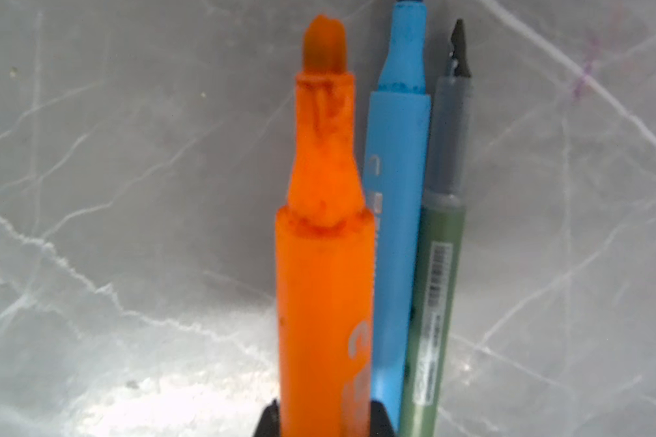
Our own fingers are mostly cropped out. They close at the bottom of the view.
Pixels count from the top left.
Measured at the fingertips, my distance to the uncapped orange pen at (324, 239) is 55 mm.
Measured left/right from the fingertips, the uncapped blue pen at (396, 204) sits 20 mm right.
To bring the jaws onto the green pen at (435, 272) vertically in the wrist view, the gripper should travel 18 mm up.
